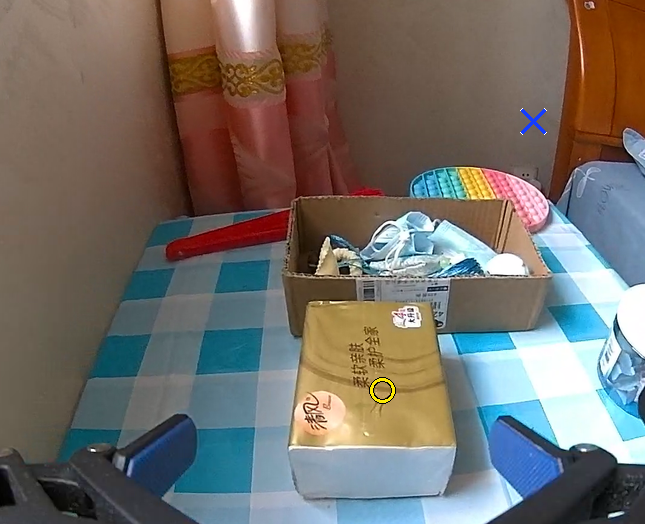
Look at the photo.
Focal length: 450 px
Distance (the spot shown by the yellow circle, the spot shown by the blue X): 119.3 centimeters.
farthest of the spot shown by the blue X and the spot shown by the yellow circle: The spot shown by the blue X.
